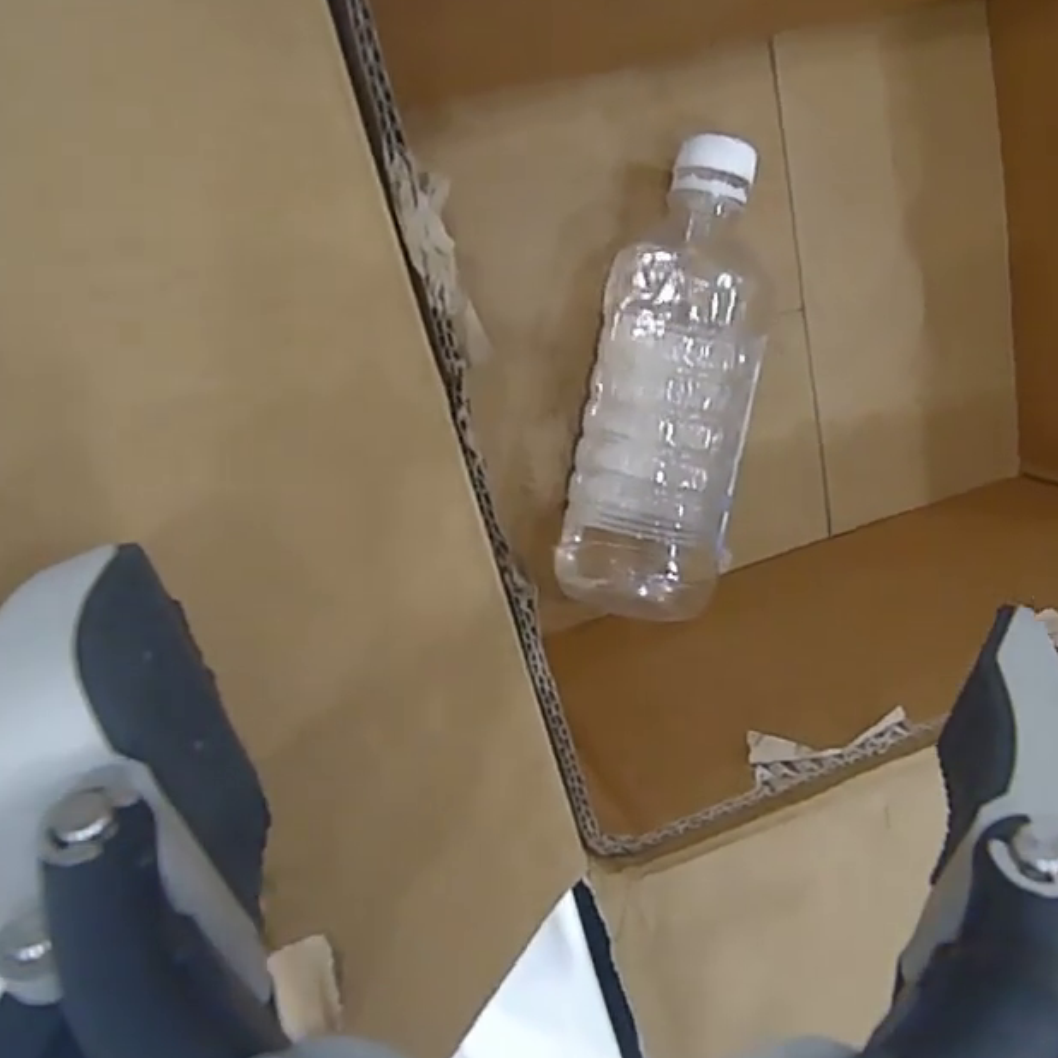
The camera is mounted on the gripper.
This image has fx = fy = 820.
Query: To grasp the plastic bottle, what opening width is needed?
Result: approximately 2.4 in
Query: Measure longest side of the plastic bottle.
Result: approximately 7.2 in
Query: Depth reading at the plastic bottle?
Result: approximately 12.2 in
